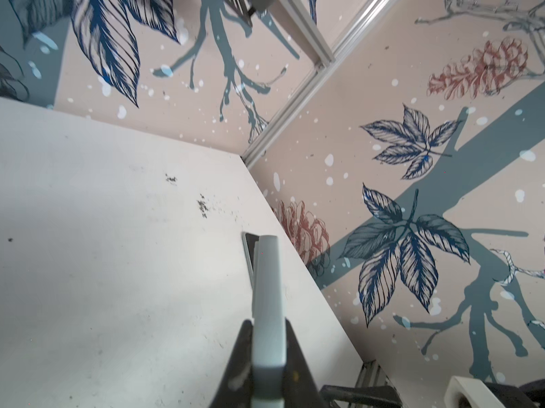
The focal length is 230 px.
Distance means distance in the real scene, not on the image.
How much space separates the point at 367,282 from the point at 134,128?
2.372 ft

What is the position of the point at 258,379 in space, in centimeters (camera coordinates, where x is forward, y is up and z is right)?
(6.9, -4.9, -0.4)

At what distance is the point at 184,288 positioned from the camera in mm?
384

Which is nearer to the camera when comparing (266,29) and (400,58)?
(266,29)

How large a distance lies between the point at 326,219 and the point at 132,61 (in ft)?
2.012

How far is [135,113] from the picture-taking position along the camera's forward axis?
51.8cm

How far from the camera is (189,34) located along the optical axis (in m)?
0.462

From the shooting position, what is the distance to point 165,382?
0.290 metres

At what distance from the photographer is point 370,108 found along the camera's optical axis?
2.131ft

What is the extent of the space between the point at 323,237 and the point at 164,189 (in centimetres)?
48.5

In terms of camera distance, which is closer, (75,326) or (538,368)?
(75,326)

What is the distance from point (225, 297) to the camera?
1.415 ft

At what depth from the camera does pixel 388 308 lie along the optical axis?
2.098ft

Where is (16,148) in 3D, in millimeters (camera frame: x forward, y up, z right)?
(323, 77, -377)

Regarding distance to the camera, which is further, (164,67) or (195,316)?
(164,67)

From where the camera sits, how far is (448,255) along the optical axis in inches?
22.09

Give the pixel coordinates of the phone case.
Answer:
[267, 282]

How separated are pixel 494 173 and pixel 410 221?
0.610ft
